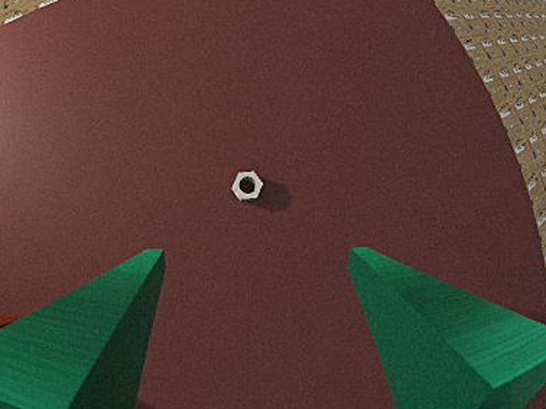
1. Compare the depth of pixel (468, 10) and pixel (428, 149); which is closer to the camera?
pixel (428, 149)
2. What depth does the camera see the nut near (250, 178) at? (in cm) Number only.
19
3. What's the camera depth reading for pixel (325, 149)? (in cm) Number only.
21
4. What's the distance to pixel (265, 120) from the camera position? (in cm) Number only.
20
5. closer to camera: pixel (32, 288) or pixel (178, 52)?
pixel (32, 288)
